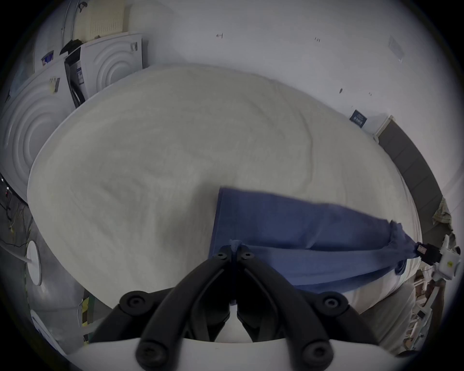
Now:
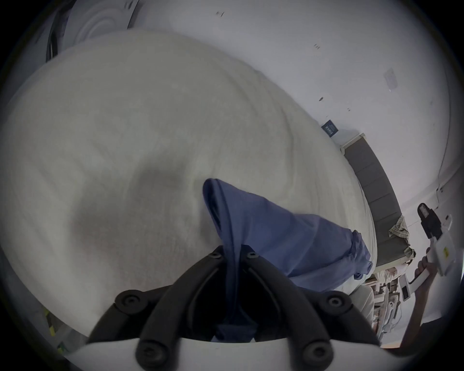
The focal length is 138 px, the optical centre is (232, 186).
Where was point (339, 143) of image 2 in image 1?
[371, 132]
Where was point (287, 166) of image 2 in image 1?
[307, 164]
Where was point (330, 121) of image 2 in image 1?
[356, 111]
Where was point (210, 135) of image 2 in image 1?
[231, 150]
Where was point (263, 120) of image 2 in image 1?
[279, 127]
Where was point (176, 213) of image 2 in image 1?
[208, 209]
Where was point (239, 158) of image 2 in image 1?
[258, 164]
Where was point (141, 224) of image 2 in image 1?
[183, 217]
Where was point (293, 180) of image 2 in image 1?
[314, 176]
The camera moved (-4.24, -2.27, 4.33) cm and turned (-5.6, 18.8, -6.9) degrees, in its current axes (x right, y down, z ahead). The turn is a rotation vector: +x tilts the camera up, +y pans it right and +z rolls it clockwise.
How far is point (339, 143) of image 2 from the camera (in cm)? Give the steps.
Same point in image 1: (371, 132)
Lens distortion: too large to triangulate
Depth ≈ 112.8 cm
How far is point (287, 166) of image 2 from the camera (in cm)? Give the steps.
Same point in image 1: (307, 164)
Lens distortion: too large to triangulate
Depth ≈ 29.7 cm
